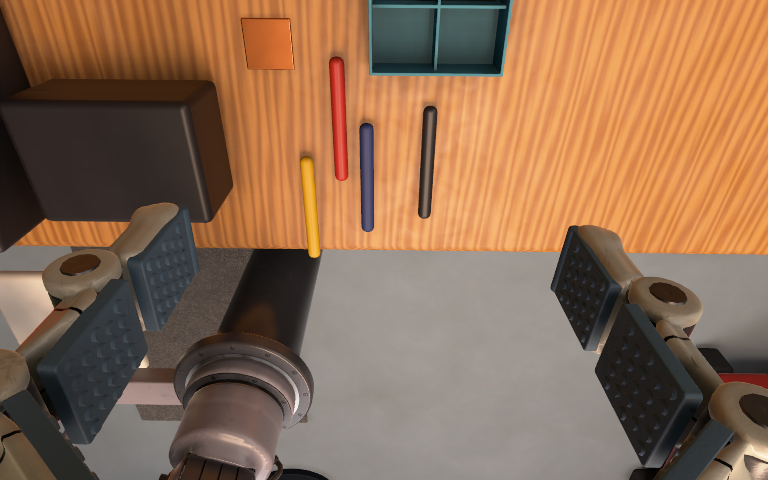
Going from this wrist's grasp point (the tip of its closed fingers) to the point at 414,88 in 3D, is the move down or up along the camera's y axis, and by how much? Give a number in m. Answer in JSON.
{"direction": "up", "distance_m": 0.165}

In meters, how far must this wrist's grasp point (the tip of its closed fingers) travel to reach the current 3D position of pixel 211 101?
0.424

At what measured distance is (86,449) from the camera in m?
2.146

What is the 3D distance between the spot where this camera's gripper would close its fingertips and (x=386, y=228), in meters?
0.469

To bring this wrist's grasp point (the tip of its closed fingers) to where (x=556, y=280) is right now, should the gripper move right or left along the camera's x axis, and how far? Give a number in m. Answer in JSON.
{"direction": "right", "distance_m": 0.053}

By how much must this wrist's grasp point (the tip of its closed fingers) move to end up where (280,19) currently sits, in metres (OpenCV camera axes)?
(-0.102, -0.222, 0.336)

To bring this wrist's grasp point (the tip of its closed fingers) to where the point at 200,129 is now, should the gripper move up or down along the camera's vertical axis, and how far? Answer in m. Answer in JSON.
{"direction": "up", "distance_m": 0.110}

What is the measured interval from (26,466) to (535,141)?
54.6cm

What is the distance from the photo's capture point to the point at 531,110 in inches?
20.68

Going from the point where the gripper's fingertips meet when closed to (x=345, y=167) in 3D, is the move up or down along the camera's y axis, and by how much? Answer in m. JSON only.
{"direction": "up", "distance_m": 0.086}

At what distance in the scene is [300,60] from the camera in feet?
1.640

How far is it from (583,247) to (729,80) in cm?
52.2

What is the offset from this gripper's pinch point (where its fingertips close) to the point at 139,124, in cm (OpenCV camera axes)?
(-22.7, -11.0, 30.6)

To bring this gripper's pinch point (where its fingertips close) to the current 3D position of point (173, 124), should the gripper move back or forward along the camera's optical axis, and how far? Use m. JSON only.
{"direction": "forward", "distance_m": 0.306}

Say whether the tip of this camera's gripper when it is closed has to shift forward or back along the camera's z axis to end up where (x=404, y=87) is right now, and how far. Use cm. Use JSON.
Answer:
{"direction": "forward", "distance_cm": 37.4}

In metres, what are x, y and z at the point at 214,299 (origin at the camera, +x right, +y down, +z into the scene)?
(-0.585, 0.205, 1.647)

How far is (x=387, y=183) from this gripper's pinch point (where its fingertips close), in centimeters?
44.0

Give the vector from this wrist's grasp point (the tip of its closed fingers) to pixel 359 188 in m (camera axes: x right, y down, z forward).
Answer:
(-0.028, -0.064, 0.439)

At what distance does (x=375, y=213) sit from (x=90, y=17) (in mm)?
362

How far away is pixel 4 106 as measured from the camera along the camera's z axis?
0.439 meters
